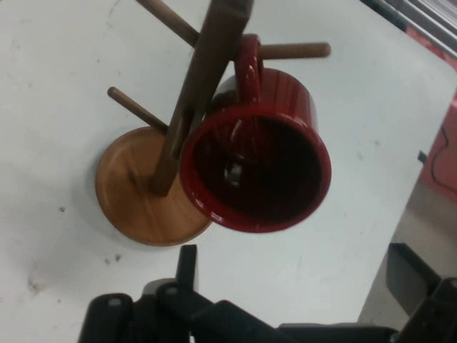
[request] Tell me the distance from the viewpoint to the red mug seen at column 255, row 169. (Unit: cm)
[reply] Measured from the camera, the red mug seen at column 255, row 169 is 37.1 cm away.
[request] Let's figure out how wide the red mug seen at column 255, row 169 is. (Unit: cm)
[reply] The width of the red mug seen at column 255, row 169 is 8.9 cm.
